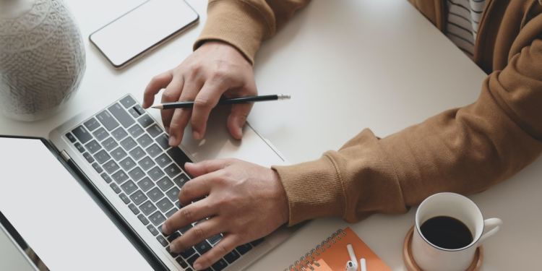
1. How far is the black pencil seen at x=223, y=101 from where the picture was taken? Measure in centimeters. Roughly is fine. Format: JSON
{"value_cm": 141}
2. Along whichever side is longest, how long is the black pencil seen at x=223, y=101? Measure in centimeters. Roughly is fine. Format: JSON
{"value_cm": 17}
